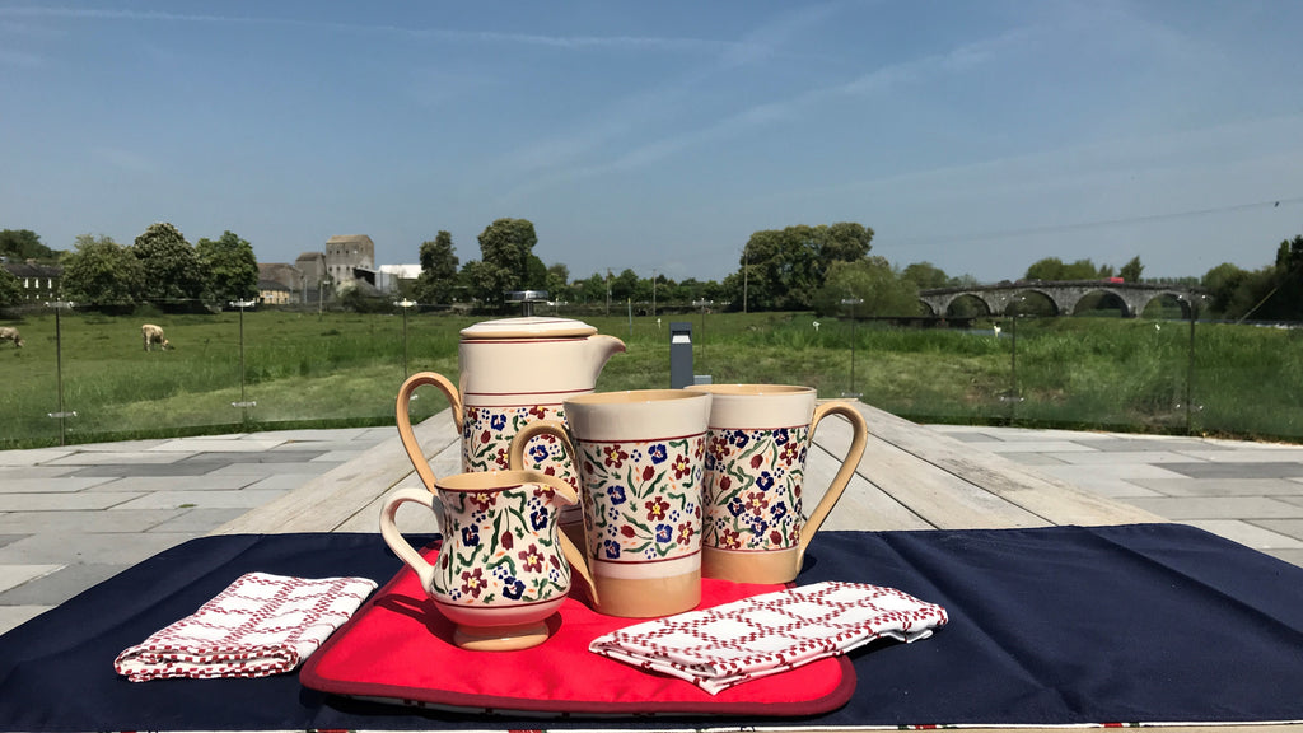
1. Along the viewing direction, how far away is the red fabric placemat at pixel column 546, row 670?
61.0 cm
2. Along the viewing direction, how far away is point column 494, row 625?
62.3 cm
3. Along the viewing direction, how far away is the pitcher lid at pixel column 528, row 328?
76.0 cm
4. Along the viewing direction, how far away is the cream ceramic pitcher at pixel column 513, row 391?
75.2 cm
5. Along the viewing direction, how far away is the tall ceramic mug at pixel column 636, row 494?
64.6 cm
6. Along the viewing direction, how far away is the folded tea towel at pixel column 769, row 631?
63.9 cm
